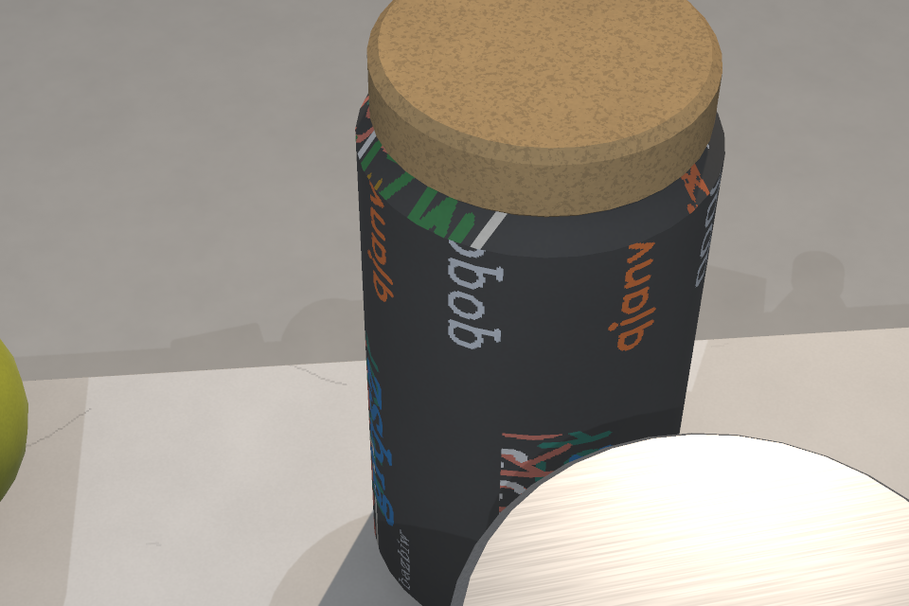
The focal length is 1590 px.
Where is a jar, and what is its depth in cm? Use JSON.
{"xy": [525, 250], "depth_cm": 26.9}
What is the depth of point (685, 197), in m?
0.277
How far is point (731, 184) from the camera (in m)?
1.737
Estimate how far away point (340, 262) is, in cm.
164.5
